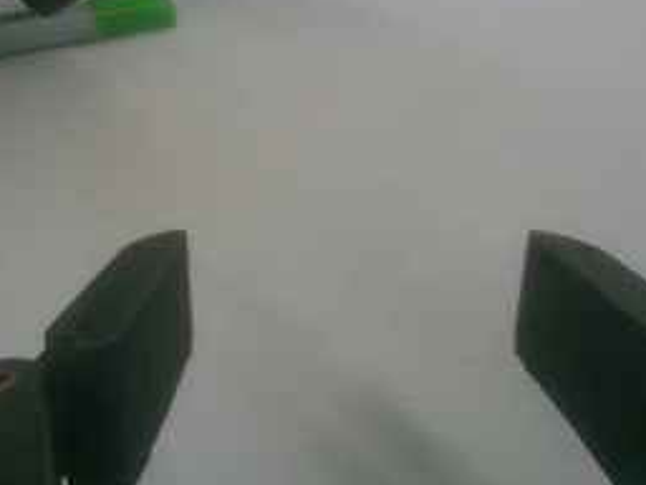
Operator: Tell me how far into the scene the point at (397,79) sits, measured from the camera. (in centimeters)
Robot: about 25.4 cm
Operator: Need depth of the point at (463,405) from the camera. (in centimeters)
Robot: about 15.4 cm
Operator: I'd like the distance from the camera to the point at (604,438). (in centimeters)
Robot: about 7.9 cm
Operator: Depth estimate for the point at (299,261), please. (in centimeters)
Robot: about 18.6 cm
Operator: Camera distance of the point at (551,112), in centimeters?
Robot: about 23.9 cm
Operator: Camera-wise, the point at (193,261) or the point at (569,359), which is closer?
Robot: the point at (569,359)
